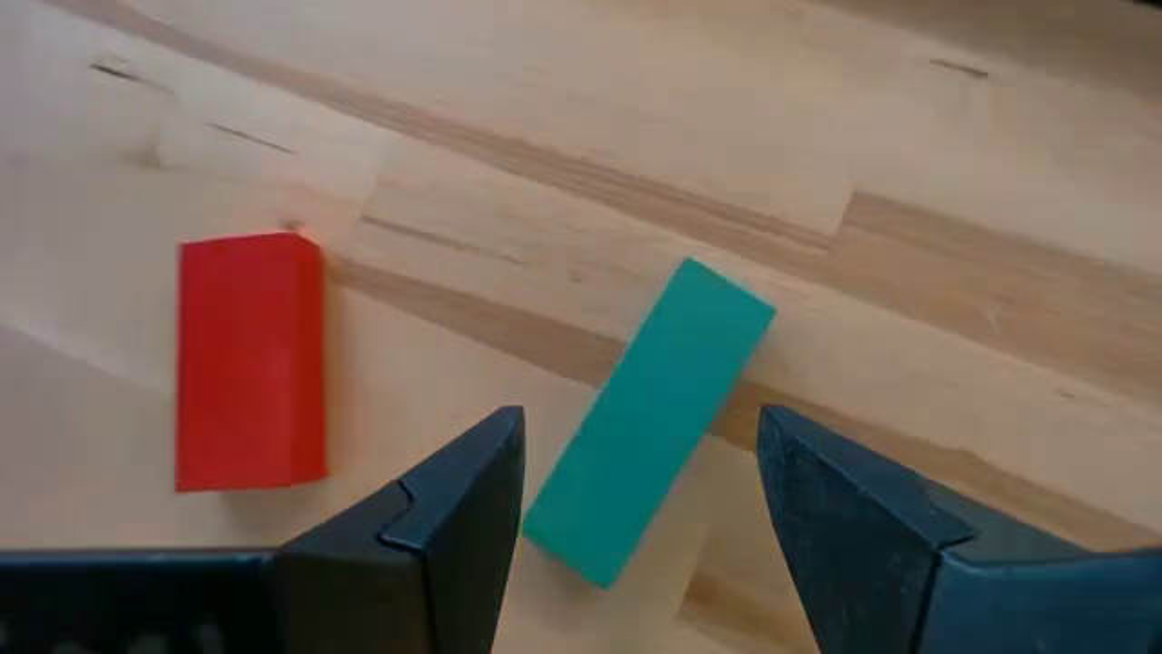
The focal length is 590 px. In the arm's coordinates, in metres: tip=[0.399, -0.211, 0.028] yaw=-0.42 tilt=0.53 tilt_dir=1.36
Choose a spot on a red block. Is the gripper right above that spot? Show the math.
Red block: pixel (251, 444)
Spot straight below the gripper: (652, 428)
Offset right in the image ≈ -0.094 m
Offset up in the image ≈ -0.005 m
Image right, in the arm's axes = (cos(yaw), sin(yaw)) = (cos(-0.42), sin(-0.42)) = (0.913, -0.408)
Image up, in the arm's axes = (-sin(yaw), cos(yaw)) = (0.408, 0.913)
Move = offset right × image right + offset up × image up = -0.094 × (0.913, -0.408) + (-0.005) × (0.408, 0.913) = (-0.088, 0.034) m
Target = tip + move = (0.399, -0.211) + (-0.088, 0.034) = (0.311, -0.177) m
Length of the move = √((-0.088)² + 0.034²) = 0.094 m
Lined up (within 0.02 m)? 0.094 ≥ 0.02, so no
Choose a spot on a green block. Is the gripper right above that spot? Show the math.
Green block: pixel (703, 327)
Spot straight below the gripper: (652, 428)
Offset right in the image ≈ 0.012 m
Offset up in the image ≈ 0.022 m
Image right, in the arm's axes = (cos(yaw), sin(yaw)) = (cos(-0.42), sin(-0.42)) = (0.913, -0.408)
Image up, in the arm's axes = (-sin(yaw), cos(yaw)) = (0.408, 0.913)
Move = offset right × image right + offset up × image up = 0.012 × (0.913, -0.408) + 0.022 × (0.408, 0.913) = (0.020, 0.015) m
Target = tip + move = (0.399, -0.211) + (0.020, 0.015) = (0.419, -0.196) m
Length of the move = √(0.020² + 0.015²) = 0.025 m
Lined up (within 0.02 m)? 0.025 ≥ 0.02, so no
